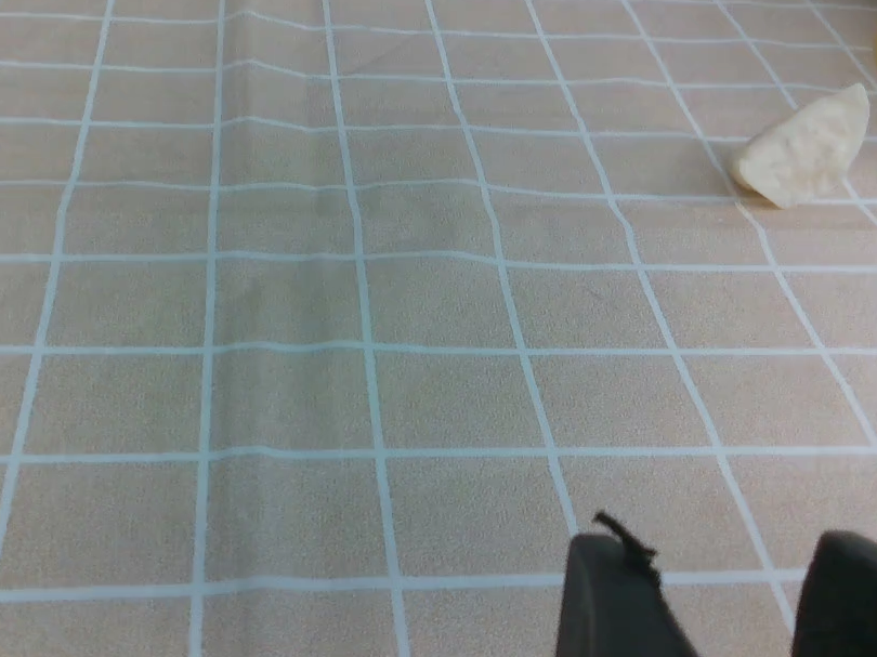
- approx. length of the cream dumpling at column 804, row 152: 5.4 cm
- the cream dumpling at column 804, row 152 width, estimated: 3.2 cm
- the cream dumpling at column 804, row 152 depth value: 37.3 cm
